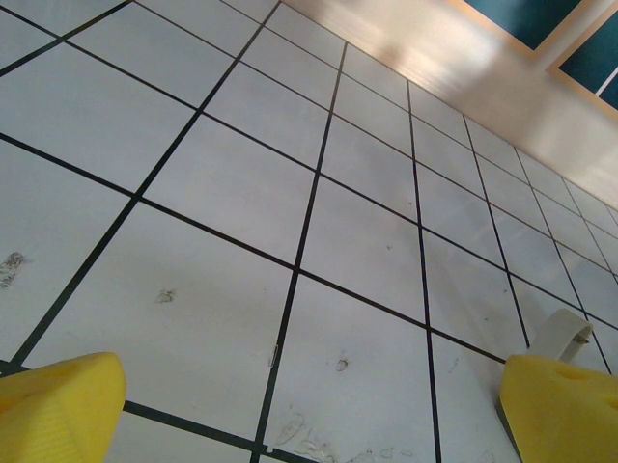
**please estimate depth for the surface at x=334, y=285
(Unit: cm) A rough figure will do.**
Depth: 24 cm.

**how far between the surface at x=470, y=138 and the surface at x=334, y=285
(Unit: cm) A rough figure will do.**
My estimate is 38 cm.

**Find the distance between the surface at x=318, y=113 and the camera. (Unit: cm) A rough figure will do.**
Its depth is about 36 cm.

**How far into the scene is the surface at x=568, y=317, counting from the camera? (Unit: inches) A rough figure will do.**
I'd say 9 in.

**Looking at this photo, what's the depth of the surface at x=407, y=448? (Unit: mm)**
That's 195 mm.

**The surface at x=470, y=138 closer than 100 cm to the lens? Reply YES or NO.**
YES

